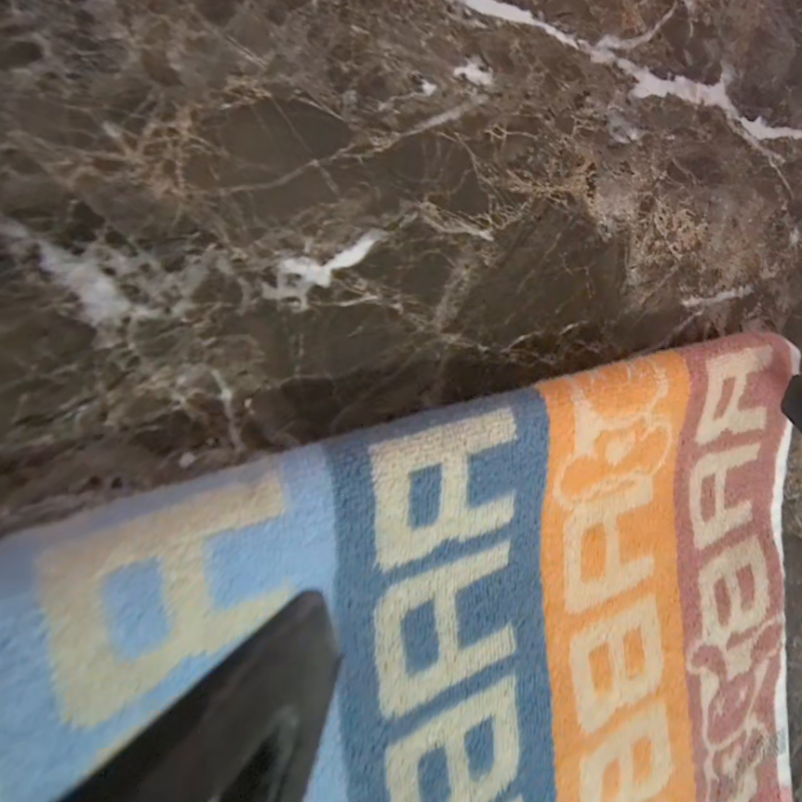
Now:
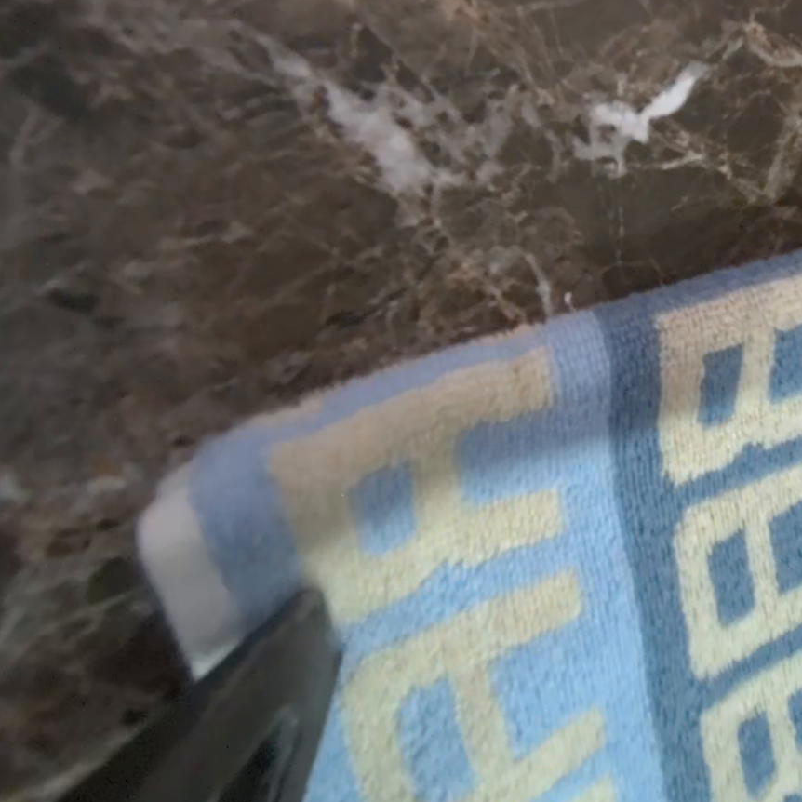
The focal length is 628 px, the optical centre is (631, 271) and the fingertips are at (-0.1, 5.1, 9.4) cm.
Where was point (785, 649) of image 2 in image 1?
[463, 693]
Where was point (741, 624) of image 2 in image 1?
[426, 674]
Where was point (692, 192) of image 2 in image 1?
[367, 322]
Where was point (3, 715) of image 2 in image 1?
out of view
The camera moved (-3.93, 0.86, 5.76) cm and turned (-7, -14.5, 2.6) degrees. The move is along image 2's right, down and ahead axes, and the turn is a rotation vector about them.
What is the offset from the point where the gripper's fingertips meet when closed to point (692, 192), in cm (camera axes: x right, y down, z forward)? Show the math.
In image 1: (367, 322)
Lens distortion: small
Without the rotation = (367, 322) rotated by (7, 14.5, -2.6) degrees = (541, 252)
Parallax in x = 541 - 692 = -151 px
Pixels from centre = 541 - 631 = -90 px
Depth = (focal length · move right - pixels from centre · move ahead) / parallax = (628 · (-3.93) - (-90) · 5.76) / (-151) = (-2468.04 - (-518.4)) / (-151) = -1949.64 / (-151) = 12.9 cm
Right of the camera = (x - centre x) · depth / focal length = (692 - 631) · 12.9 / 628 = 1.3 cm
Down from the camera = (y - centre y) · depth / focal length = (192 - 271) · 12.9 / 628 = -1.6 cm
From the fingertips = (right, down, depth) - fingertips = (1.3, -1.6, 12.9) - (-0.1, 5.1, 9.4) = (1.4, -6.7, 3.5) cm
Between the fingers? no
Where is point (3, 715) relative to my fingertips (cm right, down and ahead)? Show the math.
In image 1: out of view, so can't triangulate
Estimated depth ≈ 8.4 cm
Right of the camera ≈ -8.5 cm
Down from the camera ≈ 5.6 cm
From the fingertips = (right, down, depth) - fingertips = (-8.5, 5.6, 8.4) - (-0.1, 5.1, 9.4) = (-8.4, 0.5, -1.0) cm
Between the fingers? no
